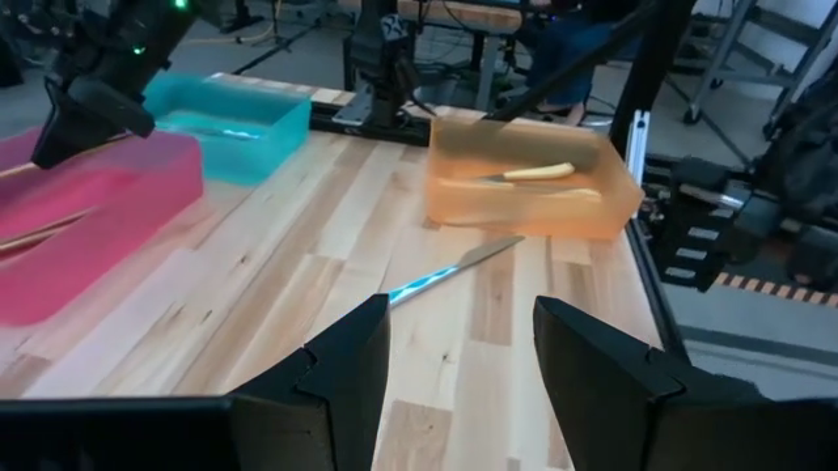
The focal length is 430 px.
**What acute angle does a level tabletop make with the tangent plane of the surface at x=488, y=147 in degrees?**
69

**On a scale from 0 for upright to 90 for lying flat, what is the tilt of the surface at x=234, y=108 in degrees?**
14

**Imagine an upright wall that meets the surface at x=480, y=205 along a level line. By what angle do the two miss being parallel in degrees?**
1

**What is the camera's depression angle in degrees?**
37

